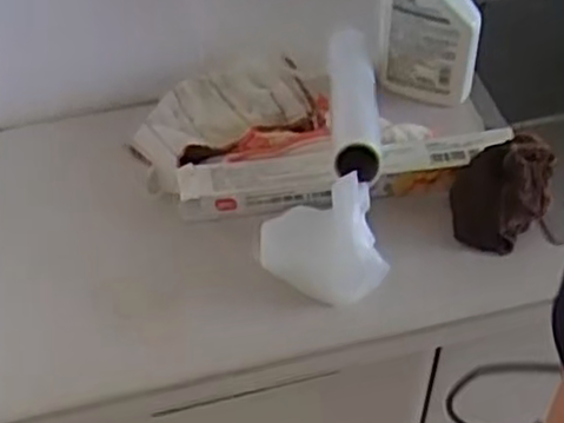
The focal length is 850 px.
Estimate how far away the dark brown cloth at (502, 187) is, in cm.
78.4
